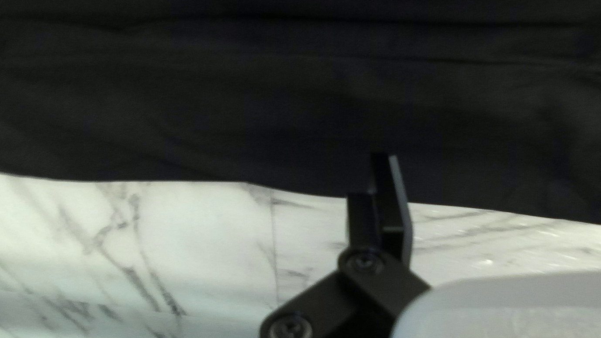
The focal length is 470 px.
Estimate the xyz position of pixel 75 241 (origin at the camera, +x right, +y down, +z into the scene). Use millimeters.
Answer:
(-182, 59, 395)

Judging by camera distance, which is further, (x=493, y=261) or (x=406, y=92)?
(x=493, y=261)

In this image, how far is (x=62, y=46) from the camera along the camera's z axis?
0.253 meters

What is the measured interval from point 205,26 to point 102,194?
6.92 inches

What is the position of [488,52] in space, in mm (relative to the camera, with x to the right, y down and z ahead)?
(86, -54, 213)

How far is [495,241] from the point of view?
0.309 meters

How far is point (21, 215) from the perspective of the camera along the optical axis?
1.256 feet

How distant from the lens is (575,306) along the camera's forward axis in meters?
0.069

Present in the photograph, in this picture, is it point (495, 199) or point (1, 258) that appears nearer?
point (495, 199)

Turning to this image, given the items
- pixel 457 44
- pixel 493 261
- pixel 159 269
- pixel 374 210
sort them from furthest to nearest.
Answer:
pixel 159 269
pixel 493 261
pixel 457 44
pixel 374 210

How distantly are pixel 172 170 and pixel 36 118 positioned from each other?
8.2 centimetres

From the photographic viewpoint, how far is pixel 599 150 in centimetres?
22.6

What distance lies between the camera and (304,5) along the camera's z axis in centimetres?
21.4

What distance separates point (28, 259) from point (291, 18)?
343 millimetres

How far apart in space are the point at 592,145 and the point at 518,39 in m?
0.069

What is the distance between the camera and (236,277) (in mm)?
393

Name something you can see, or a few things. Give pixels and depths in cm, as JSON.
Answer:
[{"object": "cloth", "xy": [301, 103], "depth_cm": 24.8}]

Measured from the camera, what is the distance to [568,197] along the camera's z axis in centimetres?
24.9
